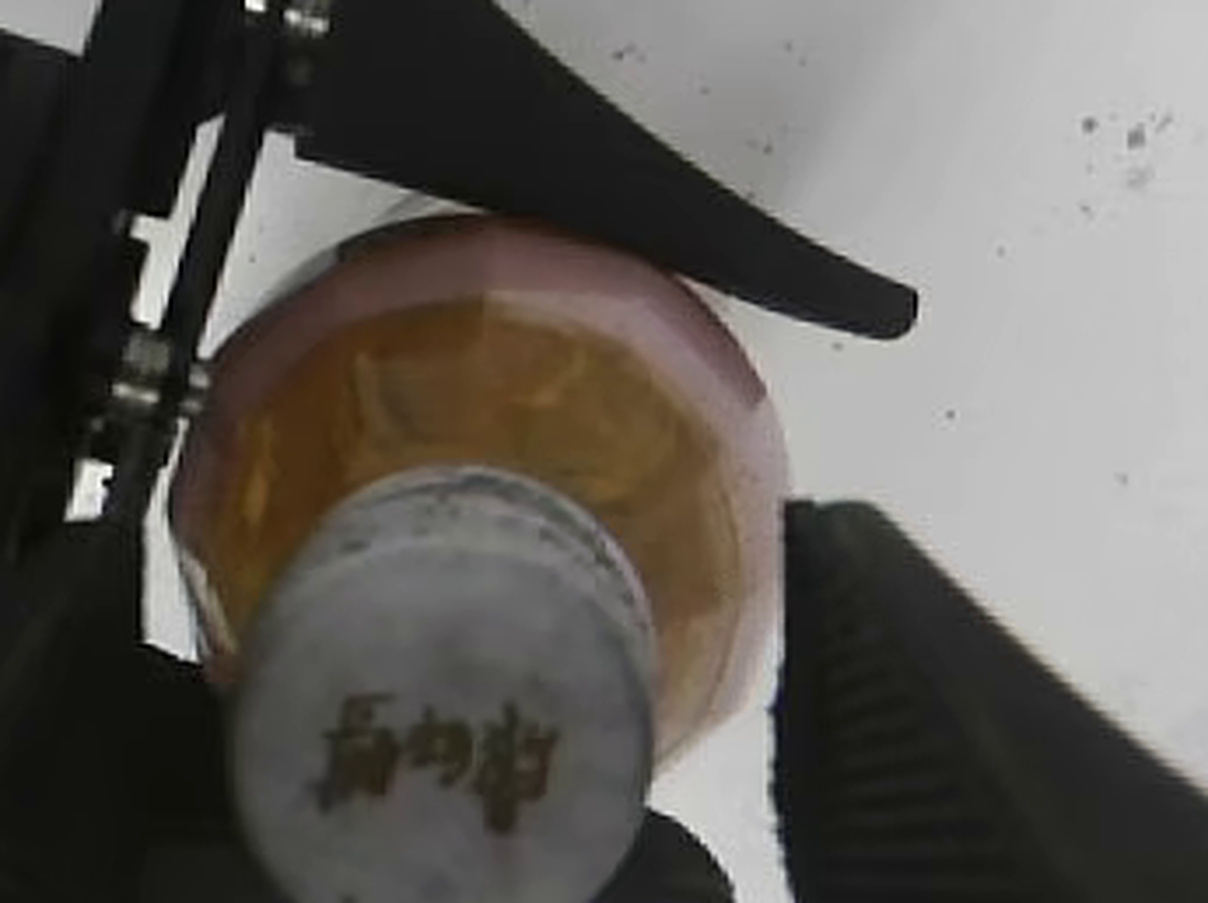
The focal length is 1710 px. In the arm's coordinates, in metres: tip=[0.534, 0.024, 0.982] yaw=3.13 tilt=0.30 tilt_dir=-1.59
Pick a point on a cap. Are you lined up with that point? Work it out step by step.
Cap: pixel (435, 754)
Spot straight below the gripper: (474, 641)
Gap right in the image ≈ -0.003 m
Gap up in the image ≈ -0.008 m
Image right, in the arm's axes = (cos(yaw), sin(yaw)) = (cos(3.13), sin(3.13)) = (-1.000, 0.012)
Image up, in the arm's axes = (-sin(yaw), cos(yaw)) = (-0.012, -1.000)
Move = gap right × image right + gap up × image up = -0.003 × (-1.000, 0.012) + (-0.008) × (-0.012, -1.000) = (0.003, 0.008) m
Target = tip + move = (0.534, 0.024) + (0.003, 0.008) = (0.537, 0.032) m
Length of the move = √(0.003² + 0.008²) = 0.009 m
Lined up (within 0.02 m)? 0.009 < 0.02, so yes
